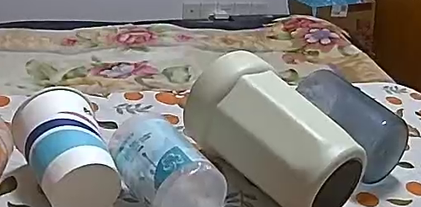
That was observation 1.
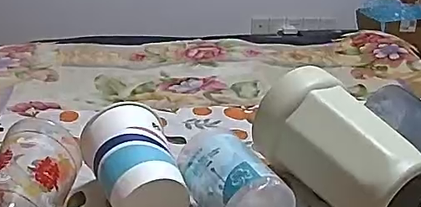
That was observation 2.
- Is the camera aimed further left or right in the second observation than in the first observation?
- Left.
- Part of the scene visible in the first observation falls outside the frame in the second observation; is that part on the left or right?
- Right.
